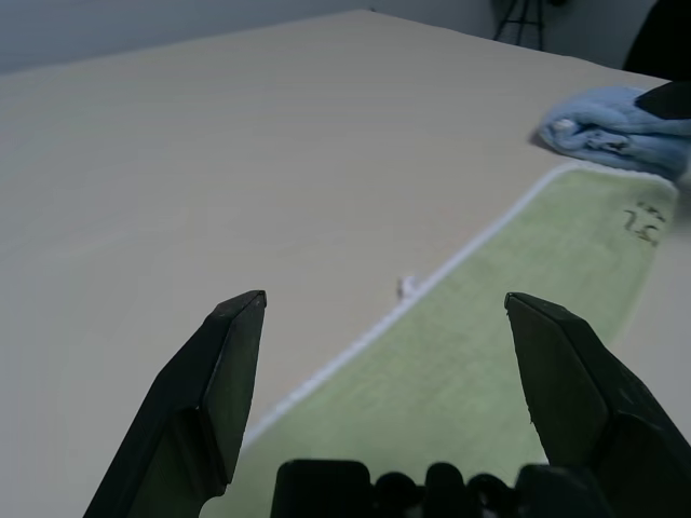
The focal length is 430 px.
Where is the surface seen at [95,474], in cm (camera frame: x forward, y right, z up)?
(21.8, -12.9, -10.8)

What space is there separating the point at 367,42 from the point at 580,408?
2.979 ft

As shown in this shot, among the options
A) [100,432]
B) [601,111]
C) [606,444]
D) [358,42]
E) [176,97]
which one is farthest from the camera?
[358,42]

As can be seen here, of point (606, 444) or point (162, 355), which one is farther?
point (162, 355)

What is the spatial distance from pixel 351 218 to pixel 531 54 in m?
0.64

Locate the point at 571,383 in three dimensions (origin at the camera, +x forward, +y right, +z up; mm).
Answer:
(85, 45, -24)

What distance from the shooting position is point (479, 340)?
28.2cm

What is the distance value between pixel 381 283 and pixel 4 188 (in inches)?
15.80

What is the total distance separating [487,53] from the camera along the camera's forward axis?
31.42 inches

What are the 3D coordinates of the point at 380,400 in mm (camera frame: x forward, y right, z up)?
(249, 20, -79)

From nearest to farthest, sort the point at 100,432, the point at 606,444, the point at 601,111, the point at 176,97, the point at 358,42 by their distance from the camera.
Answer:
1. the point at 606,444
2. the point at 100,432
3. the point at 601,111
4. the point at 176,97
5. the point at 358,42

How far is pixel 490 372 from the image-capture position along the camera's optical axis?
0.860 feet

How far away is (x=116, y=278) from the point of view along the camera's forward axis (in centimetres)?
32.9

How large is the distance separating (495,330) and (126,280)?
27.5 cm

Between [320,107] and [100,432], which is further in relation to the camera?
[320,107]

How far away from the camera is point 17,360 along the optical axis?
0.27m

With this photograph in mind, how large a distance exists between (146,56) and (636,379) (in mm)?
926

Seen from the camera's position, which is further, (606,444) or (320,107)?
(320,107)

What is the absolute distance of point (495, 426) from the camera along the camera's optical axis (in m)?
0.24

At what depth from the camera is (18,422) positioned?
0.788ft

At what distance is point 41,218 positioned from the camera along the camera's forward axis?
15.42 inches

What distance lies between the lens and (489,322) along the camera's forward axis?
0.961ft

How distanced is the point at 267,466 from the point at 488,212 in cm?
29.1
